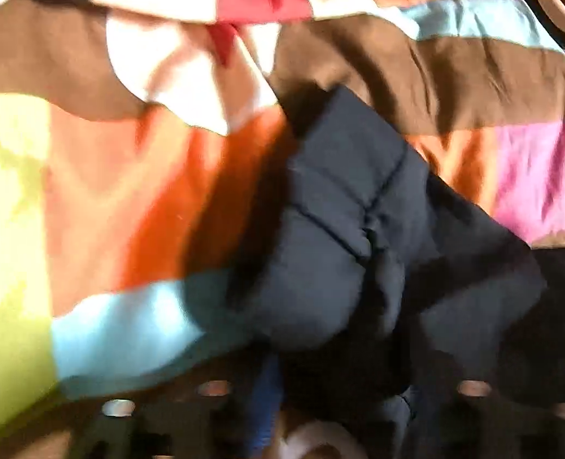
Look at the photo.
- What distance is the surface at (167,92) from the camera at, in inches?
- From where the picture was taken, the surface at (167,92) is about 4.4 in away.
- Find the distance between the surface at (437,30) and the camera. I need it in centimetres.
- The surface at (437,30) sits 17.5 cm from the camera.
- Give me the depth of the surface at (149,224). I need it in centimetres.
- The camera sees the surface at (149,224) at a depth of 11.1 cm.
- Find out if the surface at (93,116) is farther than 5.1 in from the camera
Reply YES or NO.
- NO.
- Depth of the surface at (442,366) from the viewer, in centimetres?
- The z-distance from the camera to the surface at (442,366) is 7.8 cm.
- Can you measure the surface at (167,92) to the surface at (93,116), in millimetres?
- The surface at (93,116) lies at a distance from the surface at (167,92) of about 30 mm.
